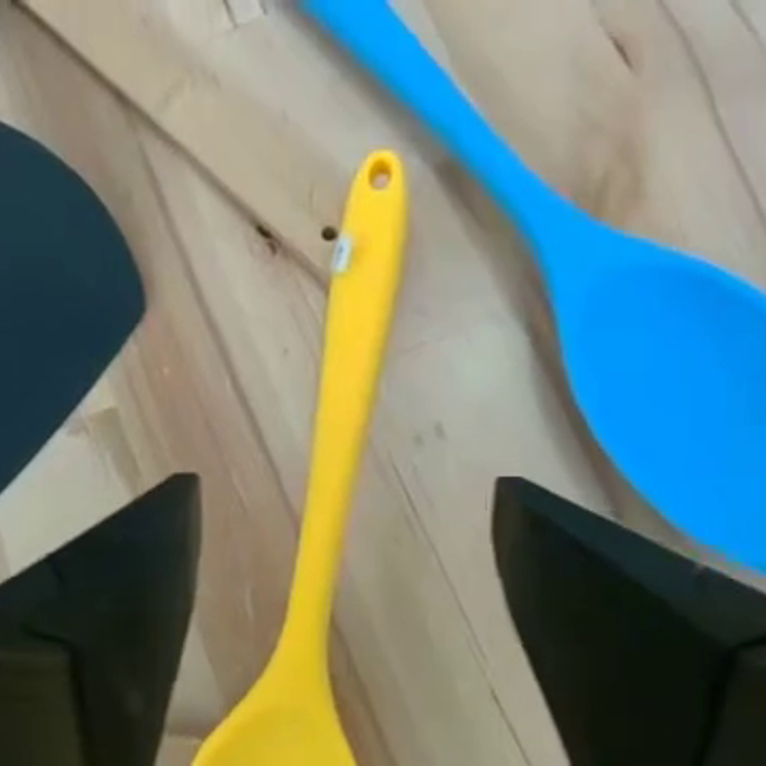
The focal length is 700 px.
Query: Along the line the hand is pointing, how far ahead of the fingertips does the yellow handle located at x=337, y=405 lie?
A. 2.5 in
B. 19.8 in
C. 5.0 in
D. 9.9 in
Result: A
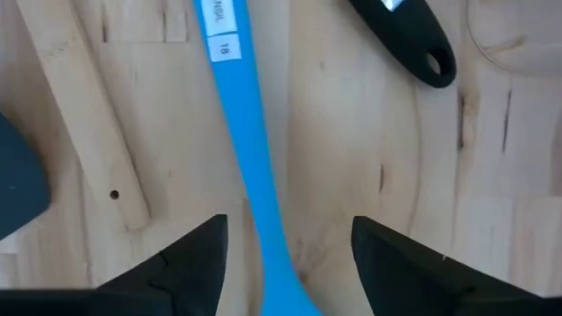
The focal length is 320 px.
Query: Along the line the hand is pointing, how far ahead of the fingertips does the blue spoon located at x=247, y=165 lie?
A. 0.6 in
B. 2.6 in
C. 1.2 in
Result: C
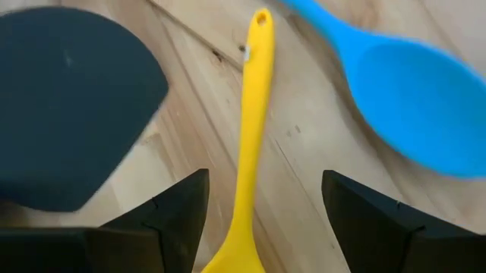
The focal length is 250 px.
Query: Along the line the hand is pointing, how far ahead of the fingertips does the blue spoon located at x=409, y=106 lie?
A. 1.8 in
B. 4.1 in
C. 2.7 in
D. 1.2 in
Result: D
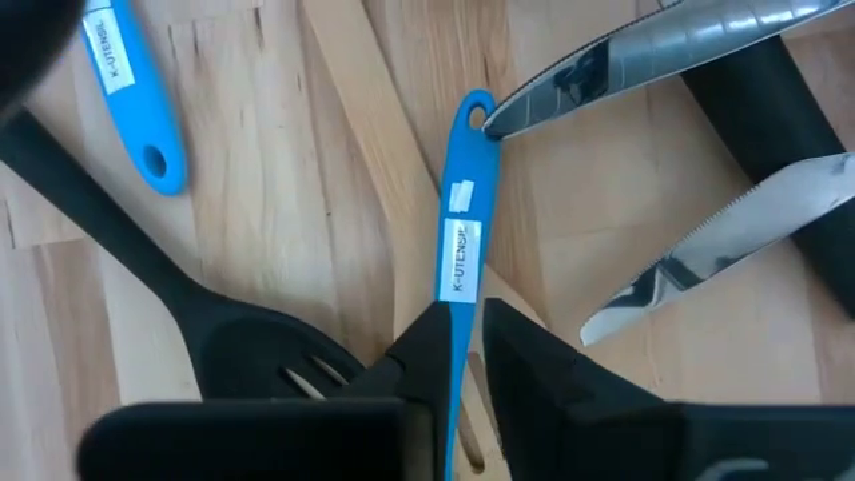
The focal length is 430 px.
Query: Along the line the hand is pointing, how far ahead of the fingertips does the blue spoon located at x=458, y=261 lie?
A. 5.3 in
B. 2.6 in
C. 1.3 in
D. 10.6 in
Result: C
